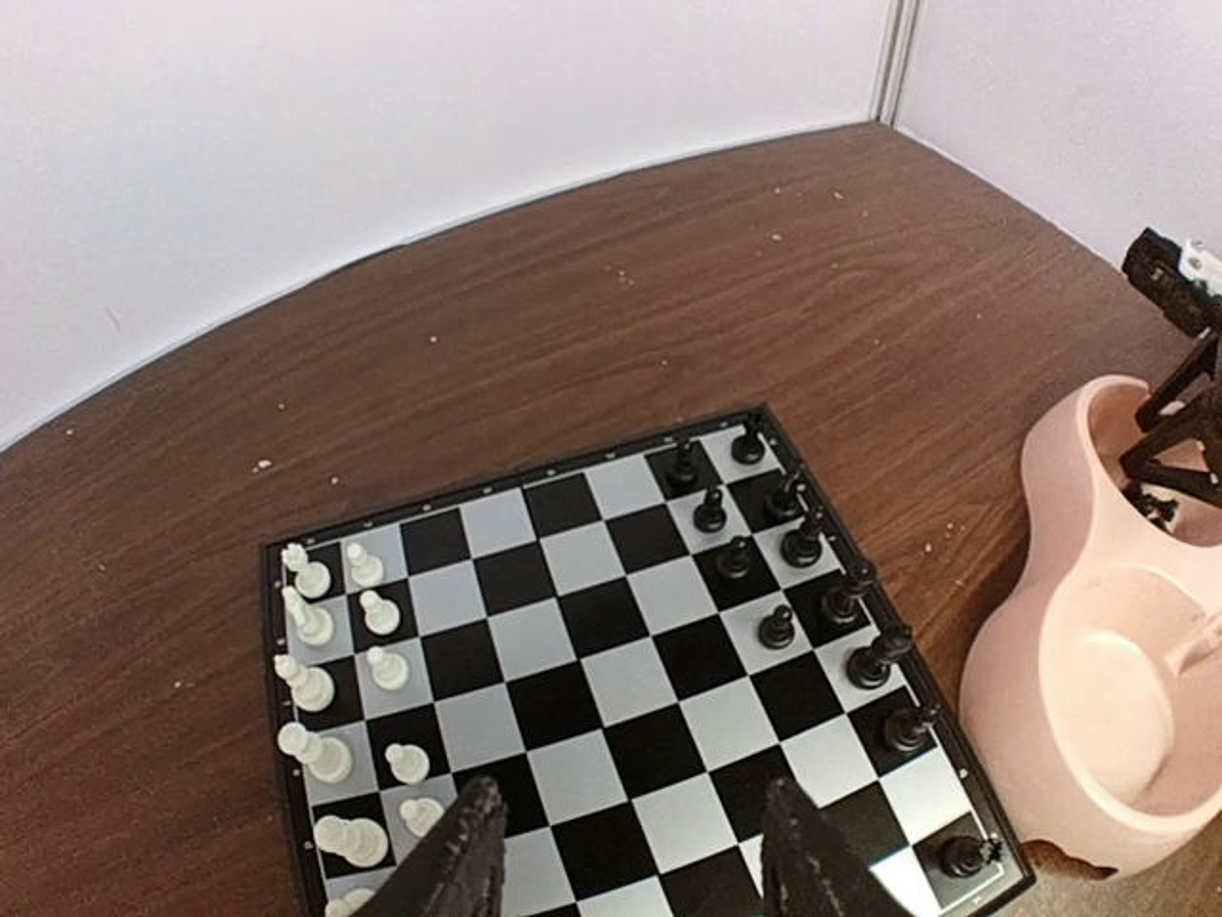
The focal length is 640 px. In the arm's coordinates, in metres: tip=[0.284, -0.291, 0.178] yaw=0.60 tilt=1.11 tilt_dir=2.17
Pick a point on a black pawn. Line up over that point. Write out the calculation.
Black pawn: pixel (871, 660)
Where the gripper would land: (635, 875)
Gap right in the image ≈ 0.099 m
Gap up in the image ≈ 0.083 m
Image right, in the arm's axes = (cos(yaw), sin(yaw)) = (cos(0.60), sin(0.60)) = (0.825, 0.565)
Image up, in the arm's axes = (-sin(yaw), cos(yaw)) = (-0.565, 0.825)
Move = gap right × image right + gap up × image up = 0.099 × (0.825, 0.565) + 0.083 × (-0.565, 0.825) = (0.035, 0.124) m
Target = tip + move = (0.284, -0.291) + (0.035, 0.124) = (0.319, -0.167) m
Distance to move = √(0.035² + 0.124²) = 0.129 m
Lined up before the move (within 0.02 m)? 0.129 ≥ 0.02, so no
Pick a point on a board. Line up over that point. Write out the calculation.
Board: pixel (592, 669)
Where the gripper would land: (635, 875)
Gap right in the image ≈ -0.018 m
Gap up in the image ≈ 0.085 m
Image right, in the arm's axes = (cos(yaw), sin(yaw)) = (cos(0.60), sin(0.60)) = (0.825, 0.565)
Image up, in the arm's axes = (-sin(yaw), cos(yaw)) = (-0.565, 0.825)
Move = gap right × image right + gap up × image up = -0.018 × (0.825, 0.565) + 0.085 × (-0.565, 0.825) = (-0.063, 0.060) m
Target = tip + move = (0.284, -0.291) + (-0.063, 0.060) = (0.221, -0.231) m
Distance to move = √((-0.063)² + 0.060²) = 0.087 m
Lined up before the move (within 0.02 m)? 0.087 ≥ 0.02, so no
